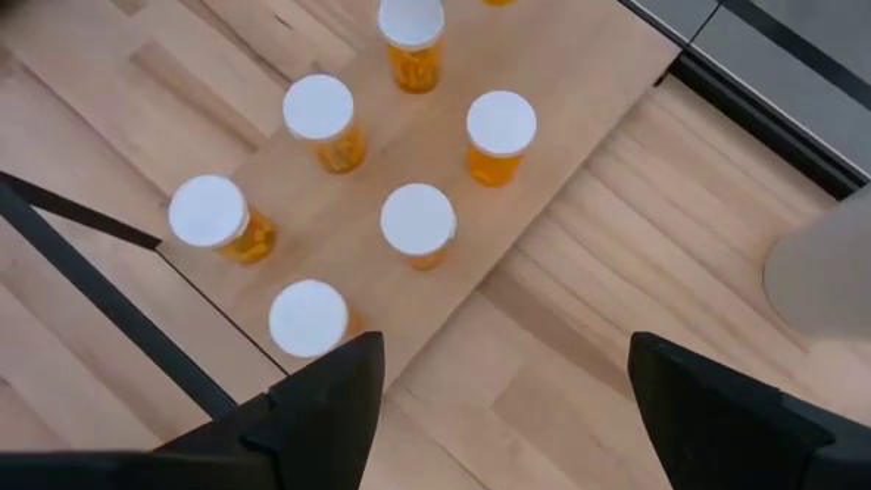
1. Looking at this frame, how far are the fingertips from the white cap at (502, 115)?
23.4 centimeters
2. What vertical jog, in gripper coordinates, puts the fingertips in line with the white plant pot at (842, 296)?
7.5 centimeters down
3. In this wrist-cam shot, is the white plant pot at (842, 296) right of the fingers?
yes
